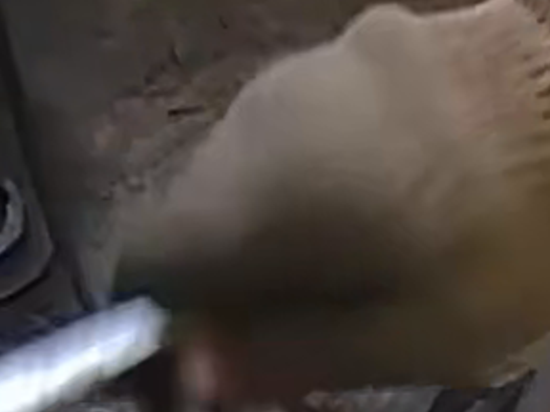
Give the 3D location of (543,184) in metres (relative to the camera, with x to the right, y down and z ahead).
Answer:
(0.058, -0.005, 0.321)

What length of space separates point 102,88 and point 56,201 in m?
0.117

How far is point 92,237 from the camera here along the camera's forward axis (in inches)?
49.69

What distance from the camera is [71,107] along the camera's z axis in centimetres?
129.9

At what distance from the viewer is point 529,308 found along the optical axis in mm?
321

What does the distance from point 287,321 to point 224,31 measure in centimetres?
105.4

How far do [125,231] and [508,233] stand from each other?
970 millimetres

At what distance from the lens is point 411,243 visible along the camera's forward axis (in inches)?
12.38

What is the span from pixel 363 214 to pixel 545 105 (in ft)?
0.162

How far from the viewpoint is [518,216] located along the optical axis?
31.9cm

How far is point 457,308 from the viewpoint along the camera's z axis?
31.8 cm

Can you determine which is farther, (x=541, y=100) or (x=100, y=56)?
(x=100, y=56)

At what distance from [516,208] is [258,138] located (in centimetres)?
5.8

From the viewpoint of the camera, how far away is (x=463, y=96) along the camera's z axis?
326 millimetres

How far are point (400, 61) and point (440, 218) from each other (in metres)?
0.042

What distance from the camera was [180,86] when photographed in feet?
4.349

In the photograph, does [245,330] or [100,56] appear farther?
[100,56]

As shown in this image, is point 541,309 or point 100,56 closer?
point 541,309

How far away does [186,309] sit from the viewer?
31.7 cm

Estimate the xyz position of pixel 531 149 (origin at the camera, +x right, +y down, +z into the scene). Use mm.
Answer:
(56, -12, 323)

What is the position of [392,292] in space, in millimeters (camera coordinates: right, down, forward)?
(25, 19, 318)
